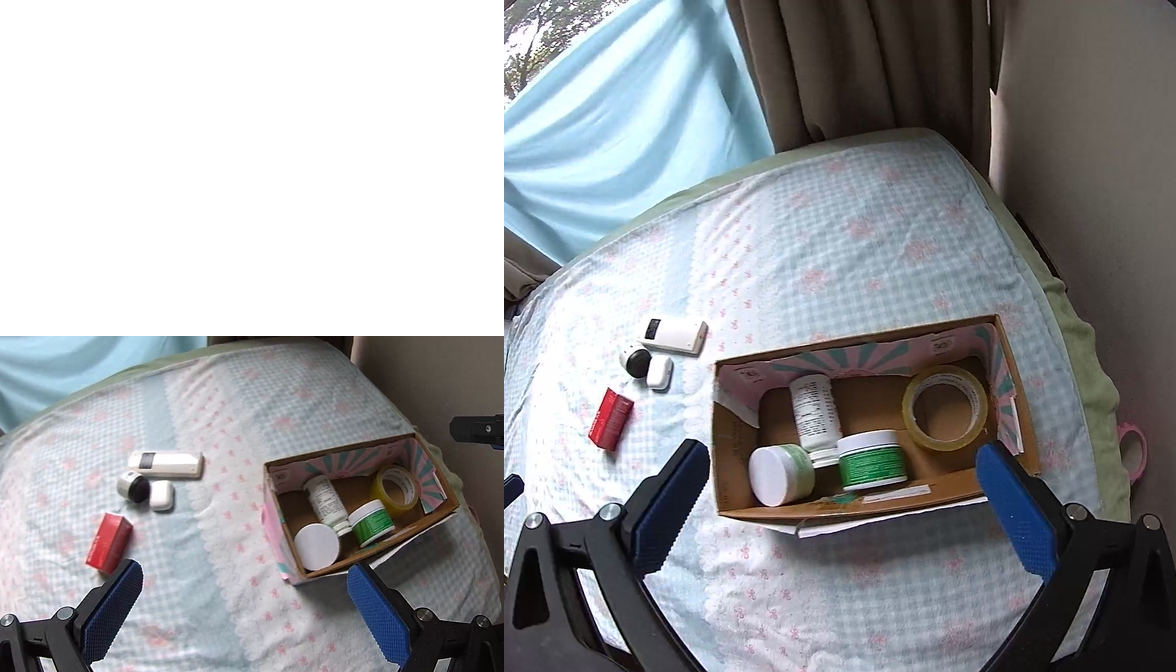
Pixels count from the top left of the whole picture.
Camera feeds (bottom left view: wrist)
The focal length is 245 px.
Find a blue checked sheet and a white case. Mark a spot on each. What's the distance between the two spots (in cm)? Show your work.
Blue checked sheet: pixel (230, 647), depth ≈ 31.1 cm
White case: pixel (161, 500), depth ≈ 42.0 cm
Difference across the image ≈ 25.1 cm
Depth difference = 42.0 − 31.1 = 10.9 cm
Straight-line distance = √(difference across the image² + depth difference²) = √(25.1² + 10.9²) = 27.4 cm
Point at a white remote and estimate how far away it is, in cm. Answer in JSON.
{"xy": [167, 464], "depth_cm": 45.4}
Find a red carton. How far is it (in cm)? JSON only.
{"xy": [108, 541], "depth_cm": 35.6}
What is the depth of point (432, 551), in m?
0.359
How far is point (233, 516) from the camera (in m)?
0.420
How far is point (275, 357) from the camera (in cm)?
64.6
